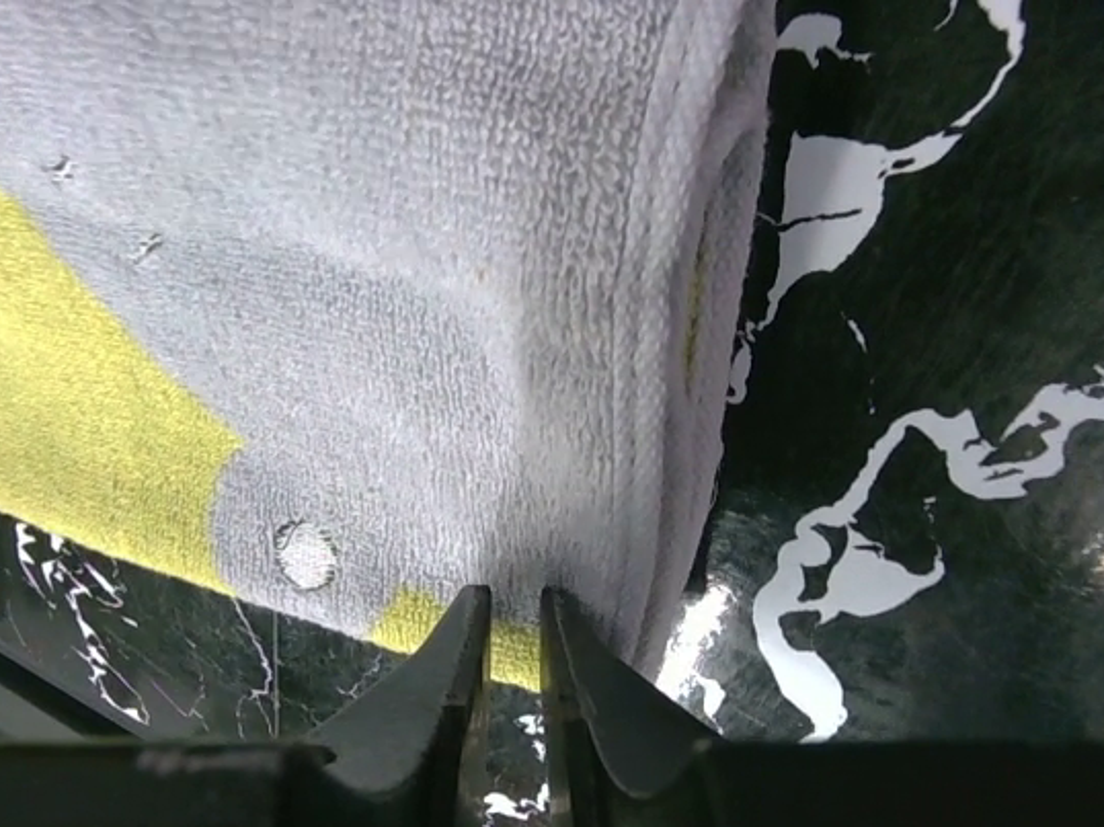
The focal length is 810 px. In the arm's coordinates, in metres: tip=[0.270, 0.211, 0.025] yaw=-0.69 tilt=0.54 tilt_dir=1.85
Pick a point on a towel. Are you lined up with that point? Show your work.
Towel: at (325, 308)
Going straight down, the gripper lands at: (513, 606)
Offset right in the image ≈ -0.032 m
Offset up in the image ≈ 0.053 m
Image right, in the arm's axes = (cos(yaw), sin(yaw)) = (cos(-0.69), sin(-0.69)) = (0.771, -0.637)
Image up, in the arm's axes = (-sin(yaw), cos(yaw)) = (0.637, 0.771)
Move = offset right · image right + offset up · image up = -0.032 · (0.771, -0.637) + 0.053 · (0.637, 0.771) = (0.009, 0.061) m
Goal = tip + move = (0.270, 0.211) + (0.009, 0.061) = (0.279, 0.272) m
Length of the move = √(0.009² + 0.061²) = 0.062 m
Lined up (within 0.02 m)? 0.062 ≥ 0.02, so no
